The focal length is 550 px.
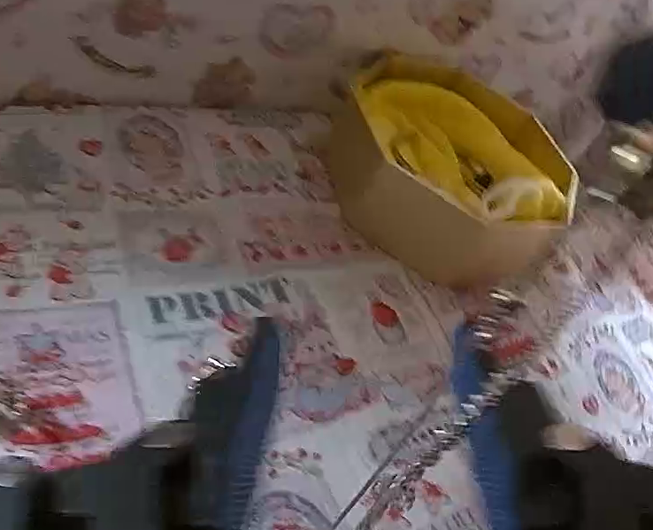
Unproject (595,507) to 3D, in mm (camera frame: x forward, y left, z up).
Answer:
(66, -38, -36)

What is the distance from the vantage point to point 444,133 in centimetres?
27.8

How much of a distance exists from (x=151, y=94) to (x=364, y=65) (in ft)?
0.356

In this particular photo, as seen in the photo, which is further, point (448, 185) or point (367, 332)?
point (448, 185)

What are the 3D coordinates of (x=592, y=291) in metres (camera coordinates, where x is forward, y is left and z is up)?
(0.269, -0.142, -0.018)

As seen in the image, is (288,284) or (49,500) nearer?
(49,500)

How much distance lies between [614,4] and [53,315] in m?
0.354

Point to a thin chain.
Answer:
(442, 441)

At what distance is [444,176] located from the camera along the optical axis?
10.26 inches

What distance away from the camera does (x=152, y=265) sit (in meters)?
0.185

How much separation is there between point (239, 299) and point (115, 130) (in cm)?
9.2

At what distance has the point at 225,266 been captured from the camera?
0.198m

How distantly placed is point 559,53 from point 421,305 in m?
0.203

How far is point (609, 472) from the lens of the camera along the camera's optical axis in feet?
0.241

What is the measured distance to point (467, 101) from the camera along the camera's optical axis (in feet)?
0.966

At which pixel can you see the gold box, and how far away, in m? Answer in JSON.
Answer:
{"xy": [450, 169], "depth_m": 0.266}

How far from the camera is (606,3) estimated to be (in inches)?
11.15

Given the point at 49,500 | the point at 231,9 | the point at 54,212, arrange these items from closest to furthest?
the point at 49,500 < the point at 54,212 < the point at 231,9

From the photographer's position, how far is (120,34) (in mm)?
195
